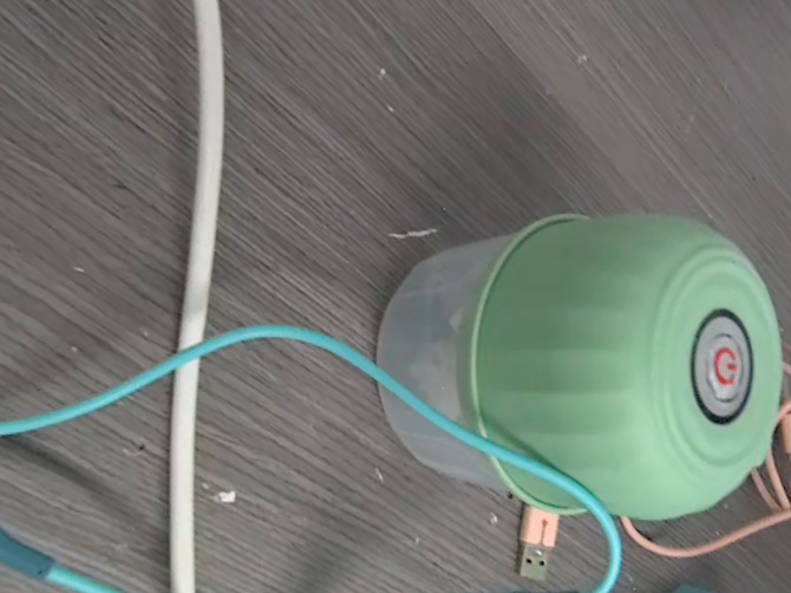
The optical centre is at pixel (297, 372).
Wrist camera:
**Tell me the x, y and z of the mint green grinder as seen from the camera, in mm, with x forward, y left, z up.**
(206, -69, 4)

